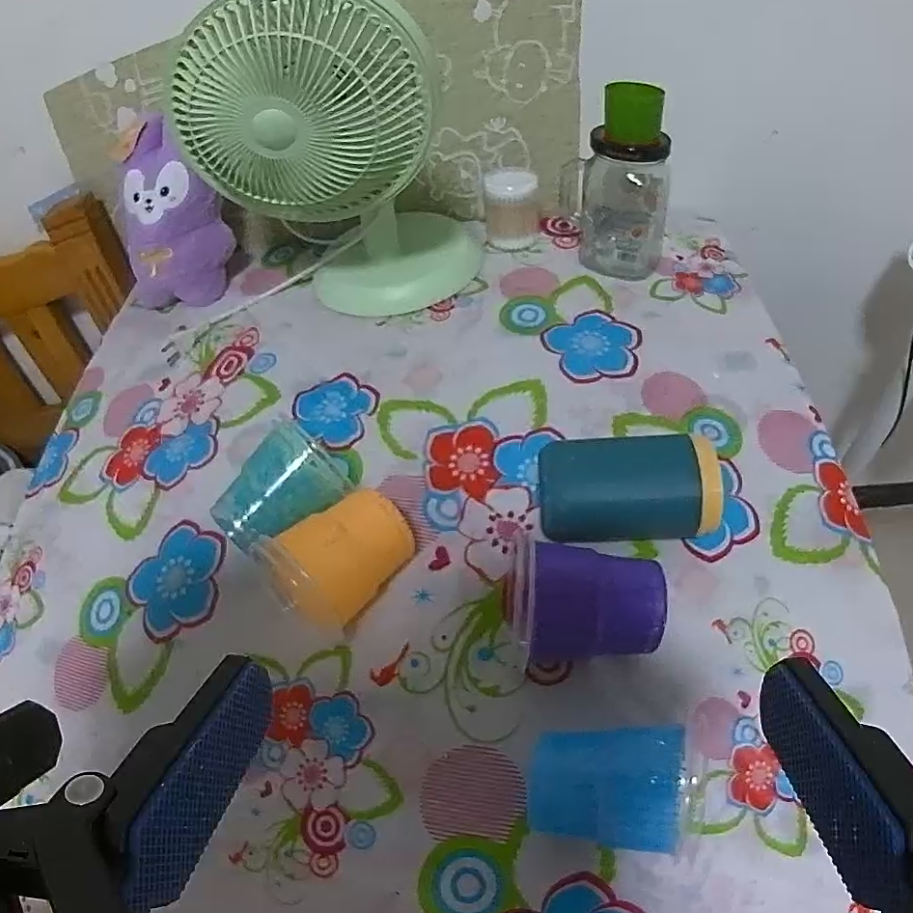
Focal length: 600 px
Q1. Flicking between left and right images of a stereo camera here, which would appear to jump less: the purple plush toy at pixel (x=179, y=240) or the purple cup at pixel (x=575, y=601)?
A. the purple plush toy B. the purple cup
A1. A

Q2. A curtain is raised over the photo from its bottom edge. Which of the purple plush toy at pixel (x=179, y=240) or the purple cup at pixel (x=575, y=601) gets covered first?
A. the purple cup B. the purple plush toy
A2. A

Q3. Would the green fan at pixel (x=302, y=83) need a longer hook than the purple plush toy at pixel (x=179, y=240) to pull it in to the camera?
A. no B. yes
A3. A

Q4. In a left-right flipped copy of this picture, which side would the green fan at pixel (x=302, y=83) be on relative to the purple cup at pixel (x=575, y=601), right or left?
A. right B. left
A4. A

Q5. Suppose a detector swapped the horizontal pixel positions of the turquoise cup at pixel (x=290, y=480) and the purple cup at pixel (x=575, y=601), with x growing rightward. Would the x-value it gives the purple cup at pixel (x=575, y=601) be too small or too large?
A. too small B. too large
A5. A

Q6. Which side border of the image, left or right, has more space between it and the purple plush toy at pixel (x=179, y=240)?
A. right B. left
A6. A

